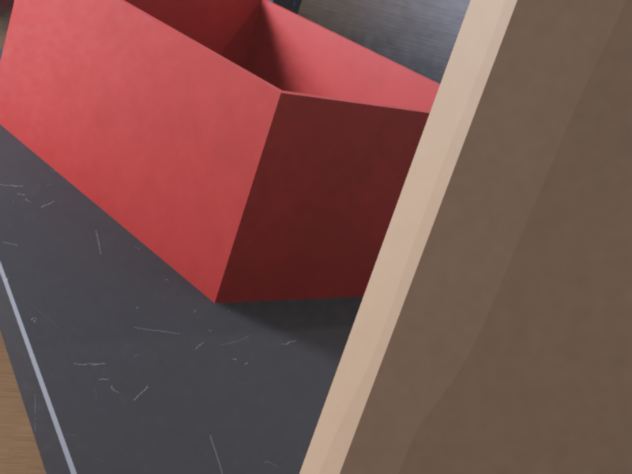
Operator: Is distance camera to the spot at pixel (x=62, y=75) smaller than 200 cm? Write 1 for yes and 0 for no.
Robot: 1
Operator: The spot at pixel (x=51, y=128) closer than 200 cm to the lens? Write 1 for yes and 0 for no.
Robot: 1
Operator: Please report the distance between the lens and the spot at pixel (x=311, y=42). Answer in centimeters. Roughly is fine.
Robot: 118
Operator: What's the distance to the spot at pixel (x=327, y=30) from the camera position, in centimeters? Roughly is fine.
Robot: 117
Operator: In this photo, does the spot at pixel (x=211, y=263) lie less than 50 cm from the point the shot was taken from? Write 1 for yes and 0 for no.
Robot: 0
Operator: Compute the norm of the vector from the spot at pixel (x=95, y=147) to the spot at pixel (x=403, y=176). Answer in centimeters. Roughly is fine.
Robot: 27
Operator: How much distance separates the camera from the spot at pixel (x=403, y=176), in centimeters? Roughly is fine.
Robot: 91
